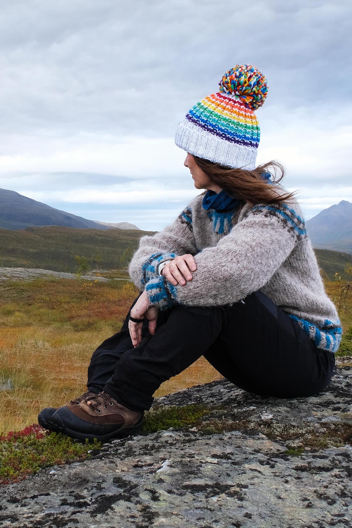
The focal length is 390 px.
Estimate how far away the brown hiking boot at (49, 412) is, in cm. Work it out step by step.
Opposite edges: (88, 390), (51, 431)
True size ≈ 33.5 cm
Size in the image = √((88 - 51)² + (431 - 390)²) = 55 px
Distance = focal length · true size / size in the image = 390 · 33.5 / 55 = 237.5 cm
